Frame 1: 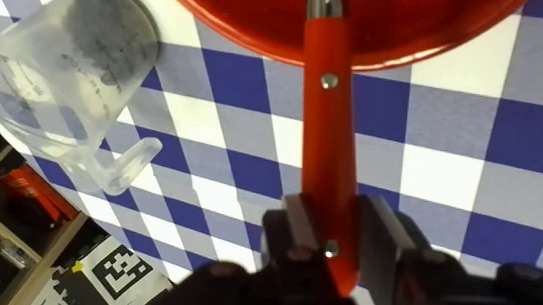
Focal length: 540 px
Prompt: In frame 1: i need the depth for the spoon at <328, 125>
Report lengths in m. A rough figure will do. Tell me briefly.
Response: Looks like 0.16 m.

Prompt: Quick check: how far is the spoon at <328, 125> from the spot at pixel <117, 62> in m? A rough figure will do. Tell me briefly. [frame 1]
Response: Roughly 0.17 m in a straight line.

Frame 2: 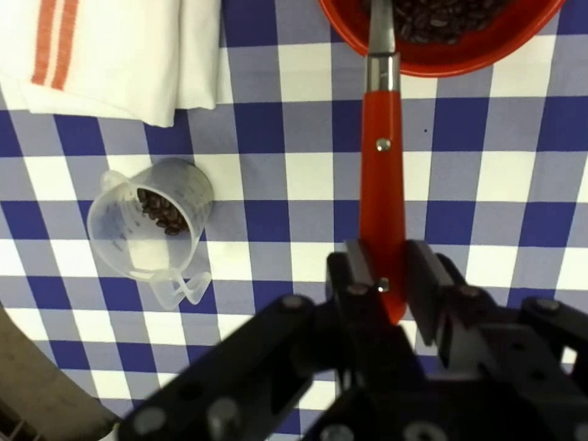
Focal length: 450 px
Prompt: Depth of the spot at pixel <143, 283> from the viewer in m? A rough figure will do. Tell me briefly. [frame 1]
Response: Depth: 1.83 m.

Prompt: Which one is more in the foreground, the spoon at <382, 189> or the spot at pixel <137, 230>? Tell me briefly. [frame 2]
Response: It's the spoon at <382, 189>.

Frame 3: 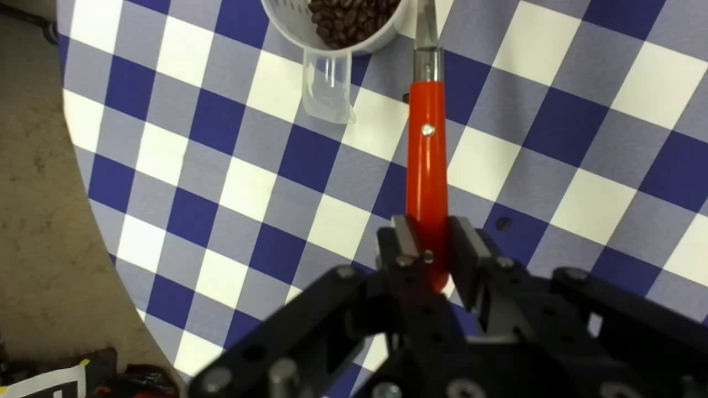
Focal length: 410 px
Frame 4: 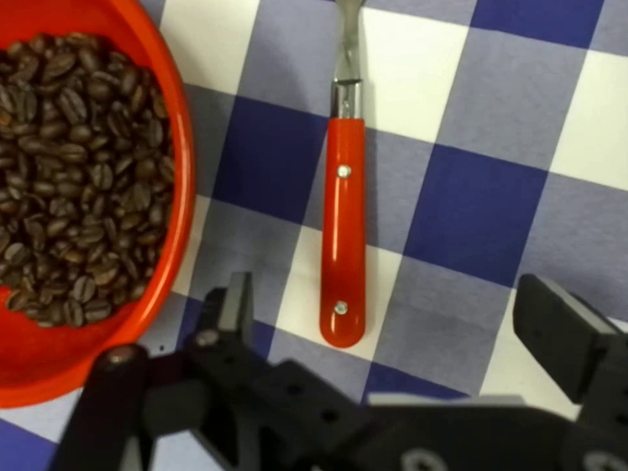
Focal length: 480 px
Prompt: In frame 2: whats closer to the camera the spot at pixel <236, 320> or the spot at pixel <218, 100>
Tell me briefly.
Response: Looks like the spot at pixel <218, 100>.

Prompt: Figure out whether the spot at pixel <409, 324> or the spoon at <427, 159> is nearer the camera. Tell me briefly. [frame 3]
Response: That's the spot at pixel <409, 324>.

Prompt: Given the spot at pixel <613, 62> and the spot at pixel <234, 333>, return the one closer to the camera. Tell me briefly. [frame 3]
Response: The spot at pixel <613, 62> sits closer.

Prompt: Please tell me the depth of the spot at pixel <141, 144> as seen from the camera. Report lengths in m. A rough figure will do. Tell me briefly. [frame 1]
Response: Approximately 0.36 m.

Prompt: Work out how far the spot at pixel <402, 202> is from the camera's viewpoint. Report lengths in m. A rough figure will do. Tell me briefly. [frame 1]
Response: Estimated at 0.34 m.

